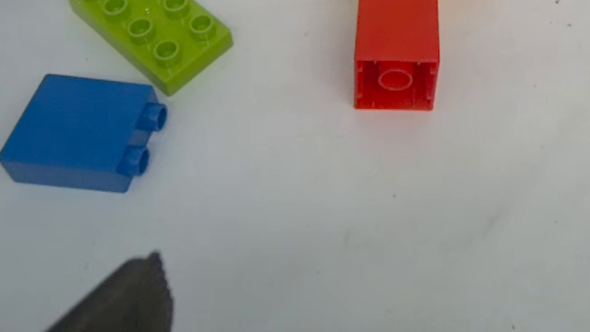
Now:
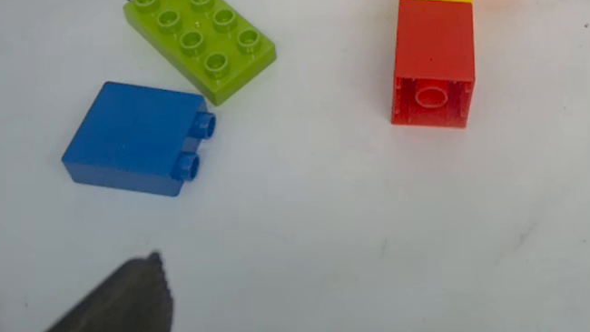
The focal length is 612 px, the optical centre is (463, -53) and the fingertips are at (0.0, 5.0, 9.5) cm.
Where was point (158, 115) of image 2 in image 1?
[104, 108]
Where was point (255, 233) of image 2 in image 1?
[210, 228]
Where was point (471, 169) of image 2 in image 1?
[438, 153]
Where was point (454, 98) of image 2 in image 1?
[419, 80]
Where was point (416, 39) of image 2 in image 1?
[378, 20]
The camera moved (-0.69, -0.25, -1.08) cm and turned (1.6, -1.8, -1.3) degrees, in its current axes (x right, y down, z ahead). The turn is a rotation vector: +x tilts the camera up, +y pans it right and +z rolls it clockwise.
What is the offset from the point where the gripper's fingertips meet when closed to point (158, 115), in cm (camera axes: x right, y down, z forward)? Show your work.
In image 1: (104, 108)
Lens distortion: small
Without the rotation = (104, 108) rotated by (-1.6, 1.8, 1.3) degrees = (123, 115)
Parallax in x = 123 - 158 = -35 px
Pixels from centre = 123 - 463 = -340 px
Depth = (focal length * move right - pixels from centre * move ahead) / parallax = (612 * (-0.69) - (-340) * (-1.08)) / (-35) = (-422.28 - 367.2) / (-35) = -789.48 / (-35) = 22.6 cm
Right of the camera ≈ -11.2 cm
Down from the camera ≈ 5.8 cm
Offset = (right, down, depth) - fingertips = (-11.2, 5.8, 22.6) - (0.0, 5.0, 9.5) = (-11.2, 0.8, 13.1) cm
Would the fingertips close on that exact spot? no
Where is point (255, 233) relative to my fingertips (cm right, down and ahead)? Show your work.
In image 1: (210, 228)
Lens distortion: small
Without the rotation = (210, 228) rotated by (-1.6, 1.8, 1.3) degrees = (223, 240)
Parallax in x = 223 - 255 = -32 px
Pixels from centre = 223 - 463 = -240 px
Depth = (focal length * move right - pixels from centre * move ahead) / parallax = (612 * (-0.69) - (-240) * (-1.08)) / (-32) = (-422.28 - 259.2) / (-32) = -681.48 / (-32) = 21.3 cm
Right of the camera ≈ -7.2 cm
Down from the camera ≈ 9.3 cm
Offset = (right, down, depth) - fingertips = (-7.2, 9.3, 21.3) - (0.0, 5.0, 9.5) = (-7.2, 4.3, 11.8) cm
Would the fingertips close on that exact spot? no
